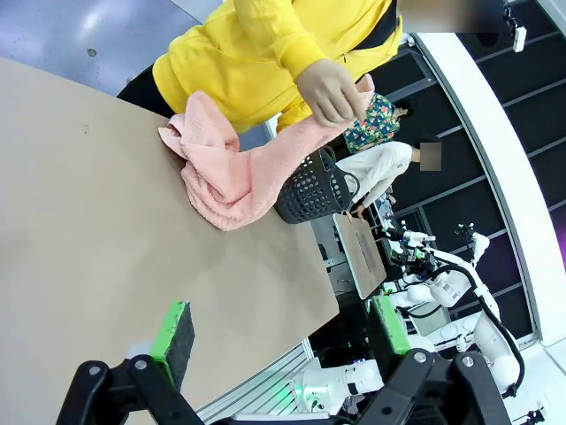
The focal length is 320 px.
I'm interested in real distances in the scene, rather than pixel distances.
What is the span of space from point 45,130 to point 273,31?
1.418 ft

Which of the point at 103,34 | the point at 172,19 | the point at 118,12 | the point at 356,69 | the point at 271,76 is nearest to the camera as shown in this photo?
the point at 271,76

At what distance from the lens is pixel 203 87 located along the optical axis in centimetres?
71.7

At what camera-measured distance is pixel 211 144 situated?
26.66 inches

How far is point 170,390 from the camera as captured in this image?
0.085 meters

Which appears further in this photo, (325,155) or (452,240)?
(452,240)

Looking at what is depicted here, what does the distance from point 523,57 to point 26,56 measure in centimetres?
583.6

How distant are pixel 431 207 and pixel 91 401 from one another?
4.907 m

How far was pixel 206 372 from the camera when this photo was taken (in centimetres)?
51.0

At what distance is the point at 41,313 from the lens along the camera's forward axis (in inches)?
11.86

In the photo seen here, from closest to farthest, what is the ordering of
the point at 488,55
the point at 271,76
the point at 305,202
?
1. the point at 271,76
2. the point at 305,202
3. the point at 488,55

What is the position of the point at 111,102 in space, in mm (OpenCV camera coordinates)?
(-330, -223, 535)

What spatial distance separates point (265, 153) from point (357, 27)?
398 mm

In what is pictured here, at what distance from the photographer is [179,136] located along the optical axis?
685 mm

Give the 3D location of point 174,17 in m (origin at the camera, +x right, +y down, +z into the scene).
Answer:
(-1.084, -2.018, 2.673)

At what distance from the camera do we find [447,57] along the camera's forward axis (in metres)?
4.081

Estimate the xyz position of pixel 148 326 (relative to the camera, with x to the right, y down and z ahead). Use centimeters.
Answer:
(-20.7, 16.8, 44.7)

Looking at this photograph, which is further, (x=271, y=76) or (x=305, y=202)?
(x=305, y=202)

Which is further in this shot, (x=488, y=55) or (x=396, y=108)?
(x=488, y=55)

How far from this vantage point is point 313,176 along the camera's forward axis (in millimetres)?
931

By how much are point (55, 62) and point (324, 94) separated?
5.502ft

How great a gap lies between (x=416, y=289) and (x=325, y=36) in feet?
5.408

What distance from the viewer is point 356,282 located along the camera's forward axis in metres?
1.962
